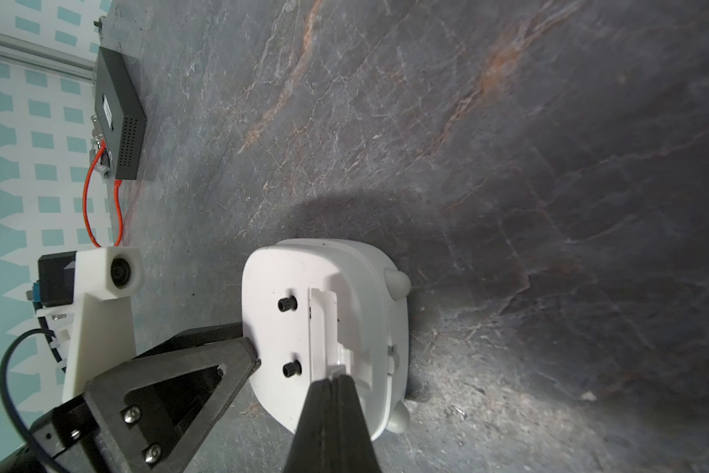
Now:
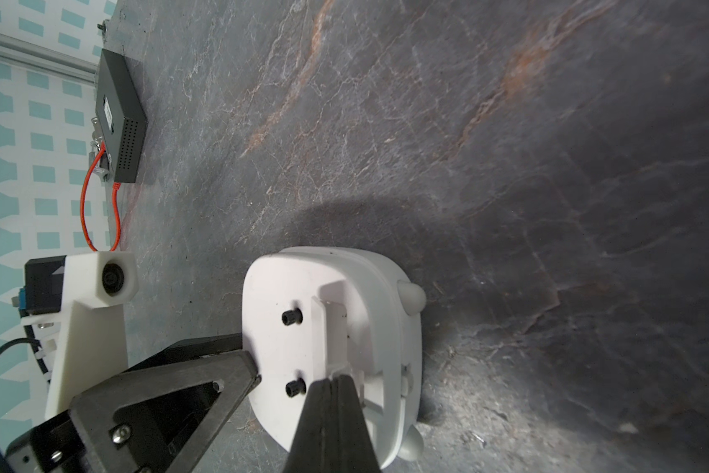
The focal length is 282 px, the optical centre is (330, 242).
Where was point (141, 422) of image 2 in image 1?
[150, 404]
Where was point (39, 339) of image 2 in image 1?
[53, 330]
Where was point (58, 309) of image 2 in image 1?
[70, 301]
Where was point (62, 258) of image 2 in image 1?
[72, 253]
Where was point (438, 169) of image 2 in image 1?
[422, 163]
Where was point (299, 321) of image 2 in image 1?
[294, 307]
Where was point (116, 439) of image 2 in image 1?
[127, 419]
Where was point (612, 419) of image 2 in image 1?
[575, 389]
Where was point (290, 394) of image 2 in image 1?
[287, 374]
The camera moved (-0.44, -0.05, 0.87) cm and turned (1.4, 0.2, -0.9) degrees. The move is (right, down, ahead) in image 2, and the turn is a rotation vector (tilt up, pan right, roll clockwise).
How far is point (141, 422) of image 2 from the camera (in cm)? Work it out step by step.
Same point in image 1: (150, 404)
Lens distortion: small, but non-square pixels can throw off triangulation
Depth by eye ~ 14.0 cm
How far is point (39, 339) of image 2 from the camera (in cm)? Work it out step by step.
Same point in image 1: (53, 330)
Lens distortion: small
Without the rotation = (53, 330) rotated by (-1.4, -0.2, 0.9) degrees = (47, 334)
Shift in x = 47 - 39 = 8 px, too small to triangulate
Depth by eye ~ 16.6 cm
